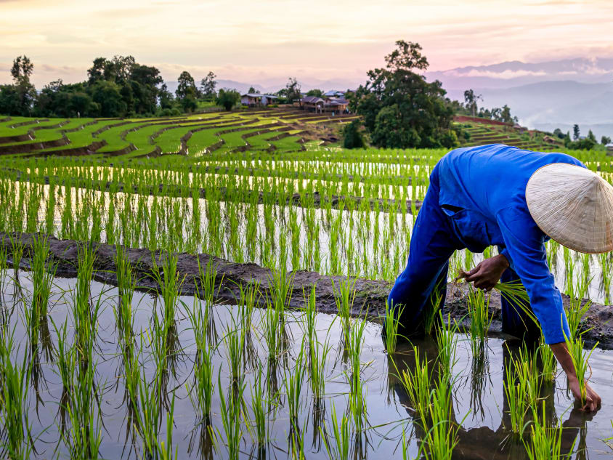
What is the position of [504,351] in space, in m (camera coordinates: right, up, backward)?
(0.83, -0.51, -2.89)

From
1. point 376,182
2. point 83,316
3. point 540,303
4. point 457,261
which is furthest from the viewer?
point 376,182

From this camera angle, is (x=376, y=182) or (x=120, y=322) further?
(x=376, y=182)

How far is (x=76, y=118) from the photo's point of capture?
32397mm

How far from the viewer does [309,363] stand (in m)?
2.79

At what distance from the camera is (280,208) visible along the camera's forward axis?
701 centimetres

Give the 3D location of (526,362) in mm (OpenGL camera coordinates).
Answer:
(726, -438, -2258)

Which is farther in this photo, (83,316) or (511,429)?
(83,316)

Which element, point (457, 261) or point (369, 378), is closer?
point (369, 378)

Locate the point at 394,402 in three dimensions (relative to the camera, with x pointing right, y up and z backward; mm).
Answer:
(311, -608, -2468)

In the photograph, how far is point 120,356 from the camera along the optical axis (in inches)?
117

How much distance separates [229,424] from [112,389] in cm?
69

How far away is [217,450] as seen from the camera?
217 centimetres

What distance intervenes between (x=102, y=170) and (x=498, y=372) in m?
8.09

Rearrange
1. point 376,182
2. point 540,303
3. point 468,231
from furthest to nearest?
point 376,182
point 468,231
point 540,303

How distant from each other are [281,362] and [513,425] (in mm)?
1047

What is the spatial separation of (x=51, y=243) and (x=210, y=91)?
55.6 metres

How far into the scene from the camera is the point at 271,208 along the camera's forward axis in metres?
6.59

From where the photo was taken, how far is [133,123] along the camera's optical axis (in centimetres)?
2947

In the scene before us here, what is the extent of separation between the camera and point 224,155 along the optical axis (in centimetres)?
1496

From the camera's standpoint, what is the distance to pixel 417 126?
1032 inches

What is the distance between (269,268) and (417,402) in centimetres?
173

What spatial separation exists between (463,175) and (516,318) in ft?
2.97
